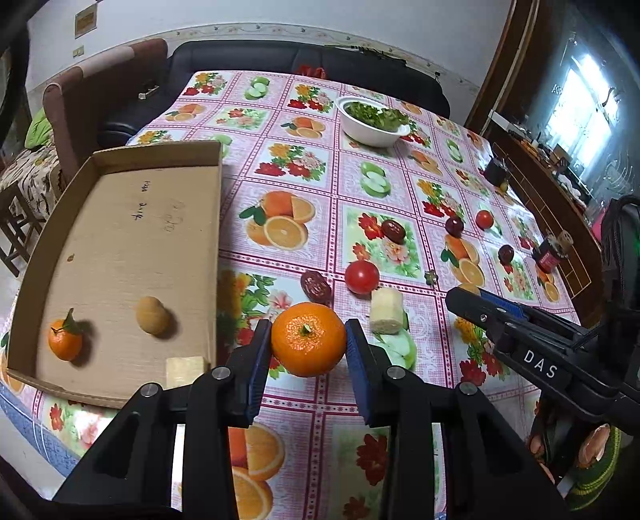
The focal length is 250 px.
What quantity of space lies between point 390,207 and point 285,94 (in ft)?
1.166

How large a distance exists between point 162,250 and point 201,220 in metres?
0.053

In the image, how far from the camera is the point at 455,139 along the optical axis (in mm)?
515

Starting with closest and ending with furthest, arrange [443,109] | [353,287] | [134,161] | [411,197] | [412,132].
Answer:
[353,287] < [134,161] < [411,197] < [412,132] < [443,109]

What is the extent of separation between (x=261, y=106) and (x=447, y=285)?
1.524 feet

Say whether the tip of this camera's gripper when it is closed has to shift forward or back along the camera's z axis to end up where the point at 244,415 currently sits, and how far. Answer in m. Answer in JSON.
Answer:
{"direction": "back", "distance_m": 0.069}

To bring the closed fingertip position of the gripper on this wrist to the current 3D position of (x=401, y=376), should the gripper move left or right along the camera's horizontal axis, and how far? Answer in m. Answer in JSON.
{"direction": "right", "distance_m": 0.031}

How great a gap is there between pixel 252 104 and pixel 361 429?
21.62 inches

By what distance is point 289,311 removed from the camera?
0.355 ft

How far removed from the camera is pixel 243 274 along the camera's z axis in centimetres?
21.7

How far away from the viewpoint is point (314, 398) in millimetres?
164

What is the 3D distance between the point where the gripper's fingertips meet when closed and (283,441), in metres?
0.093

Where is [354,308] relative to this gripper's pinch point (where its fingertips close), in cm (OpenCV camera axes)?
(4.2, 0.6, 8.7)

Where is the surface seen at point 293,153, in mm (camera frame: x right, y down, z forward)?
(-22, -165, 348)

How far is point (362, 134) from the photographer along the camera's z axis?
377 mm

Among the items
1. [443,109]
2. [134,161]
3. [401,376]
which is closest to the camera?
[401,376]

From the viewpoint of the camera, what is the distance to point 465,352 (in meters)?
0.205

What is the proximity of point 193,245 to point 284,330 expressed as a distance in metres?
0.160

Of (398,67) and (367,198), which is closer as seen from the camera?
(367,198)

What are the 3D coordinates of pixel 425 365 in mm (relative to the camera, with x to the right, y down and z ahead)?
(106, 93, 192)

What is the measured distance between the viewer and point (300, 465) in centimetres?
12.8

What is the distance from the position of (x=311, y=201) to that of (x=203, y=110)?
333 millimetres

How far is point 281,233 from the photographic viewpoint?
0.834 feet

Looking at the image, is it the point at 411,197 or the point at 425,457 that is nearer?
the point at 425,457

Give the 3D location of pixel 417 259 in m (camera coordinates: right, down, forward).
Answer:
(0.127, -0.003, 0.268)

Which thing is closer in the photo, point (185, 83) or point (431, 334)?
point (431, 334)

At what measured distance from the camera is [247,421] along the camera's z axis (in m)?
0.062
